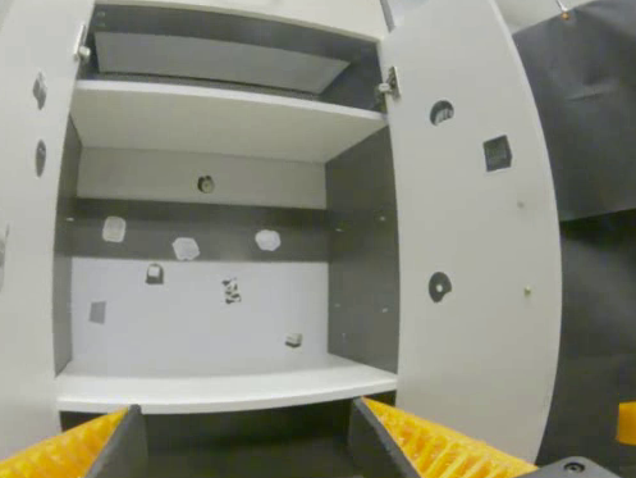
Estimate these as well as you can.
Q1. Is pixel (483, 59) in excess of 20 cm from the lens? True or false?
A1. True.

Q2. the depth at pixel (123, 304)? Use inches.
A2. About 24.4 in.

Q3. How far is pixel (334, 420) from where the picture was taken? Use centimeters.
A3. Around 72.0 cm.

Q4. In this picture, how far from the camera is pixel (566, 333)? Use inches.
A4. It's roughly 43.1 in from the lens.

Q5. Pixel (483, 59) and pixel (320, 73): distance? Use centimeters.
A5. That's roughly 38.5 cm.

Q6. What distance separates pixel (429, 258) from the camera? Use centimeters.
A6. Its depth is about 51.0 cm.

